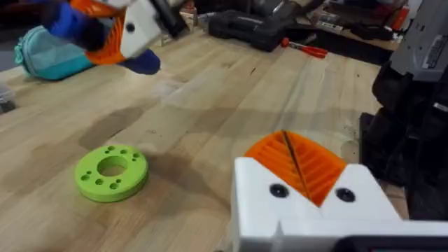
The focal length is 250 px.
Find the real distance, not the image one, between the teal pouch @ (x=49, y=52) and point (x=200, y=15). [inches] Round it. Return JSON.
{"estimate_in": 22}
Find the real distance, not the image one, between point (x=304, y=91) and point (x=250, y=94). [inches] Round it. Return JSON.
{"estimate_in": 6}
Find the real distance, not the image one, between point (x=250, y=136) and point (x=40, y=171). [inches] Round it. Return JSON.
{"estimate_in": 13}
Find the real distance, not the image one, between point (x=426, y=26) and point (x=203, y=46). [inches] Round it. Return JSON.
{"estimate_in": 22}
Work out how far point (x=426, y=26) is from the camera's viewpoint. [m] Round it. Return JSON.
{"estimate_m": 0.33}
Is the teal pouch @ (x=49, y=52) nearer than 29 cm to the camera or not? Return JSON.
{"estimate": false}
